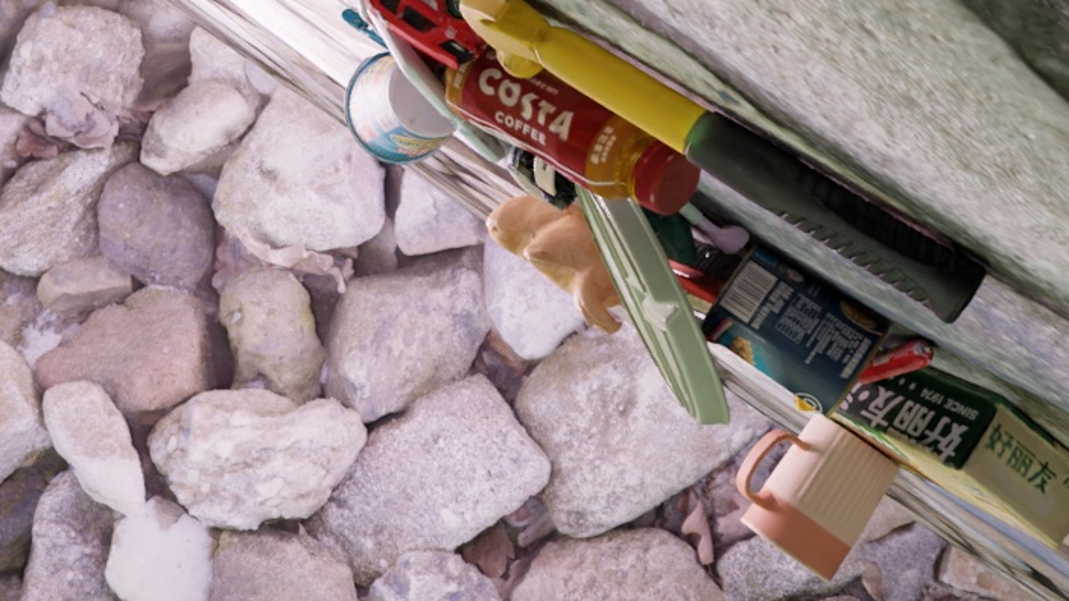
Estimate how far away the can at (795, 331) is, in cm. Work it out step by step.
Endpoints: (719, 293), (859, 382)
Physical size ≈ 11.6 cm
Apparent size = sqrt((859 - 719)^2 + (382 - 293)^2) = 166 px
Focal length ≈ 1400 px
Depth = focal length * physical size / apparent size = 1400 * 11.6 / 166 = 97.8 cm
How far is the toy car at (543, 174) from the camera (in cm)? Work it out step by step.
Endpoints: (504, 158), (575, 200)
Physical size ≈ 6.6 cm
Apparent size = sqrt((575 - 504)^2 + (200 - 158)^2) = 82 px
Depth = focal length * physical size / apparent size = 1400 * 6.6 / 82 = 112.7 cm
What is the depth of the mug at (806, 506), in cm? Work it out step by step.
Endpoints: (752, 446), (868, 523)
Physical size ≈ 11.0 cm
Apparent size = sqrt((868 - 752)^2 + (523 - 446)^2) = 139 px
Depth = focal length * physical size / apparent size = 1400 * 11.0 / 139 = 110.8 cm
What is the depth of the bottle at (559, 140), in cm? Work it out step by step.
Endpoints: (458, 68), (687, 203)
Physical size ≈ 15.9 cm
Apparent size = sqrt((687 - 458)^2 + (203 - 68)^2) = 266 px
Depth = focal length * physical size / apparent size = 1400 * 15.9 / 266 = 83.7 cm
